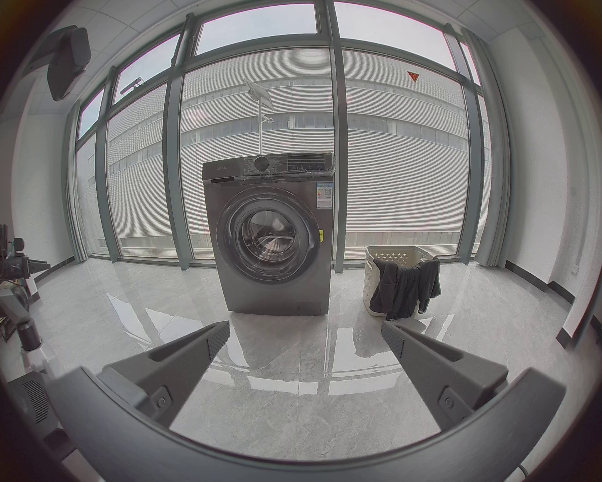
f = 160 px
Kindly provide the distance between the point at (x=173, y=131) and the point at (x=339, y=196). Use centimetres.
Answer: My estimate is 157 cm.
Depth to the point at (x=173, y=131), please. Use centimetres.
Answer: I'd estimate 105 cm.
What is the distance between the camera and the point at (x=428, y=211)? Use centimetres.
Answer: Roughly 129 cm from the viewpoint.
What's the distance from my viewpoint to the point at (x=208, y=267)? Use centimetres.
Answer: I'd estimate 146 cm.
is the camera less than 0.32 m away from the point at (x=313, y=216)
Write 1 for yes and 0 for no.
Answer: 0
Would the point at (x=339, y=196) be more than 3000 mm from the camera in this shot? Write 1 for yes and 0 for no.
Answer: 0
